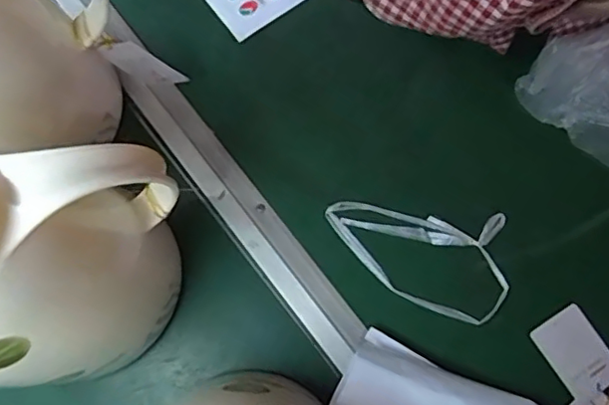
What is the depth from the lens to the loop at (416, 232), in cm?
51.3
